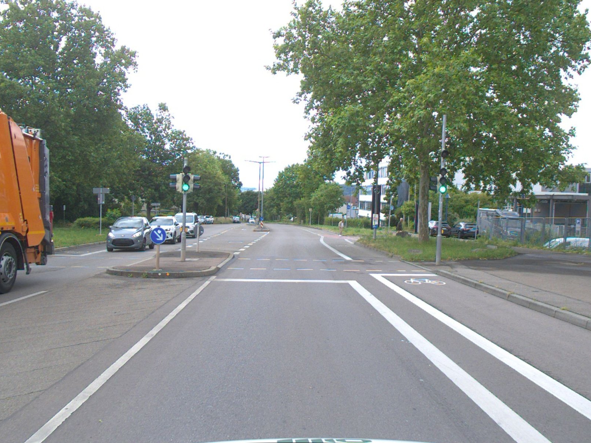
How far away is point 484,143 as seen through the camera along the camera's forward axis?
26.1m

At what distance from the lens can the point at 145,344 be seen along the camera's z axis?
7191mm

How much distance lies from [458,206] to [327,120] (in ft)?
143

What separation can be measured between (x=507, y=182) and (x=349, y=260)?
1251cm

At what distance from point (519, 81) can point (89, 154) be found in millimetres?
27710

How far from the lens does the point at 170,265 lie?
17886mm

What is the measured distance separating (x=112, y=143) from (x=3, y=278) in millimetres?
32900

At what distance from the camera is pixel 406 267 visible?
18.7 meters

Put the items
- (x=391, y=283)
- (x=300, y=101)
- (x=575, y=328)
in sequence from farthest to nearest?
(x=300, y=101) > (x=391, y=283) > (x=575, y=328)

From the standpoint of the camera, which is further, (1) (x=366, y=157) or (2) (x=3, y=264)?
(1) (x=366, y=157)

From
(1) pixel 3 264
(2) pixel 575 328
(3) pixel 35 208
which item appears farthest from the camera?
(3) pixel 35 208

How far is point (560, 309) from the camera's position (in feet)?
31.7

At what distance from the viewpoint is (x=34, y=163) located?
13269 mm

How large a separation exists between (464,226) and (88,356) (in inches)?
2002

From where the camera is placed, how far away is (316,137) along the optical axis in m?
27.5

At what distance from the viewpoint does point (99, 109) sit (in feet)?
145

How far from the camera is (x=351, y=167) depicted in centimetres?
3468

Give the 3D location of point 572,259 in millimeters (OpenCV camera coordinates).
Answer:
(10447, 1358, 22561)

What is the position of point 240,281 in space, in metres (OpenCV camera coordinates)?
(-1.33, 1.36, 14.31)

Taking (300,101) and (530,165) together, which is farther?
(300,101)

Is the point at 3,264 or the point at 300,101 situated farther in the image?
the point at 300,101

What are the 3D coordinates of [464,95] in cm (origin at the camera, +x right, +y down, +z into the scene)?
(679, -483, 2398)

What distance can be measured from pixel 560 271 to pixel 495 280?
4673 millimetres
